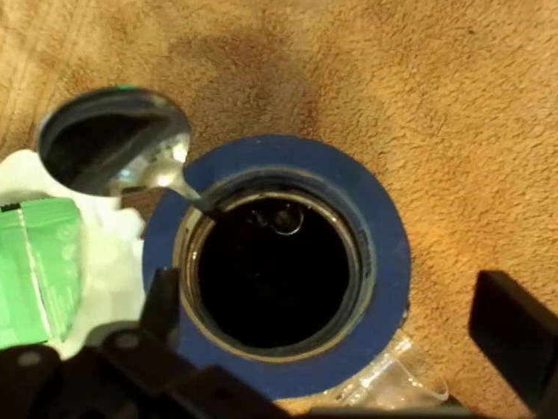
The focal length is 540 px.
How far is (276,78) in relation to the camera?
0.305 m

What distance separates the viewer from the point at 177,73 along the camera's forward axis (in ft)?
0.991

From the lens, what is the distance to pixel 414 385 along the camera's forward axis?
12.51 inches

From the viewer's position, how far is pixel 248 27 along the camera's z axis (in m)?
0.301

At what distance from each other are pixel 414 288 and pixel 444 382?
60mm

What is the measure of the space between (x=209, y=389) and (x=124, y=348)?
0.027m

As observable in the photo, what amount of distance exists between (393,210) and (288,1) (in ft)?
0.462

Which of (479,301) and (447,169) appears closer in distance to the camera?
(479,301)

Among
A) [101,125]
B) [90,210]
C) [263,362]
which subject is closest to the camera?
[101,125]

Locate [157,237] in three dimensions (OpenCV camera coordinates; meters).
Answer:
(-0.050, 0.011, 0.219)

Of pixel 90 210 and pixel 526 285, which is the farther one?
pixel 526 285

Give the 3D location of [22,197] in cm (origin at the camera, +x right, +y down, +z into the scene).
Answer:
(-14.0, -0.7, 28.5)

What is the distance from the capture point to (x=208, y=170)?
0.225 metres

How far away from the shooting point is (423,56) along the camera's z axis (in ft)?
1.006

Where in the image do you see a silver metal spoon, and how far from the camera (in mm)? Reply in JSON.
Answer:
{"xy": [127, 154], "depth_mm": 164}

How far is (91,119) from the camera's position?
0.473 feet

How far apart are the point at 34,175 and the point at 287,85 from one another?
0.481 ft

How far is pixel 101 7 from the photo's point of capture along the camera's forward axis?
29.6cm
